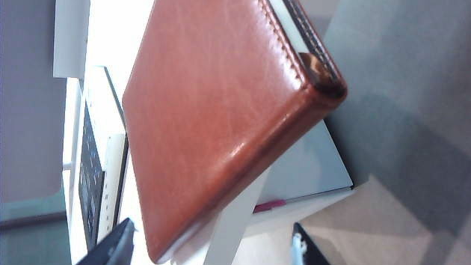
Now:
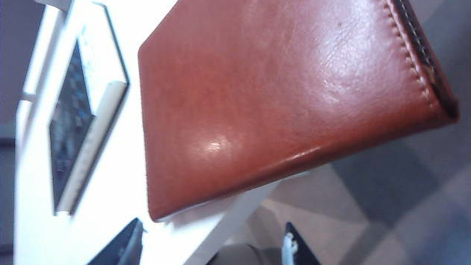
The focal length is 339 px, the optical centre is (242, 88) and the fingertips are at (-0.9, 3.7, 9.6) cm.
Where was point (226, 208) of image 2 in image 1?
[209, 237]
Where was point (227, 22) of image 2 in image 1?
[170, 56]
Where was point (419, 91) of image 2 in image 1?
[295, 79]
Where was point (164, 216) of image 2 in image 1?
[162, 256]
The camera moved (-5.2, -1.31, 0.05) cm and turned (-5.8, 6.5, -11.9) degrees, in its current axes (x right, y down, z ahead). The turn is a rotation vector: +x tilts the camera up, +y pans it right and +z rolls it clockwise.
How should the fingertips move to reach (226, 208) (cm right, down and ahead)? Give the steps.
Same point in image 1: (209, 237)
Lens distortion: small
With the camera's turn undone = (209, 237) rotated by (5.8, -6.5, 11.9) degrees = (145, 187)
Disparity in x = 145 - 226 = -81 px
Pixels from centre = 145 - 242 = -97 px
Depth = (focal length * move right - pixels from centre * move ahead) / disparity = (339 * (-5.2) - (-97) * 0.05) / (-81) = (-1762.8 - (-4.85)) / (-81) = -1757.95 / (-81) = 21.7 cm
Right of the camera = (x - centre x) * depth / focal length = (226 - 242) * 21.7 / 339 = -1.0 cm
Down from the camera = (y - centre y) * depth / focal length = (208 - 88) * 21.7 / 339 = 7.7 cm
From the fingertips = (right, down, depth) - fingertips = (-1.0, 7.7, 21.7) - (-0.9, 3.7, 9.6) = (-0.1, 4.0, 12.1) cm
Between the fingers? no
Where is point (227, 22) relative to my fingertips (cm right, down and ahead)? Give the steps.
Same point in image 1: (170, 56)
Lens distortion: small
With the camera's turn undone = (170, 56) rotated by (5.8, -6.5, 11.9) degrees = (140, 1)
Disparity in x = 140 - 227 = -87 px
Pixels from centre = 140 - 242 = -102 px
Depth = (focal length * move right - pixels from centre * move ahead) / disparity = (339 * (-5.2) - (-102) * 0.05) / (-87) = (-1762.8 - (-5.1)) / (-87) = -1757.7 / (-87) = 20.2 cm
Right of the camera = (x - centre x) * depth / focal length = (227 - 242) * 20.2 / 339 = -0.9 cm
Down from the camera = (y - centre y) * depth / focal length = (22 - 88) * 20.2 / 339 = -3.9 cm
From the fingertips = (right, down, depth) - fingertips = (-0.9, -3.9, 20.2) - (-0.9, 3.7, 9.6) = (0.0, -7.6, 10.6) cm
Between the fingers? no
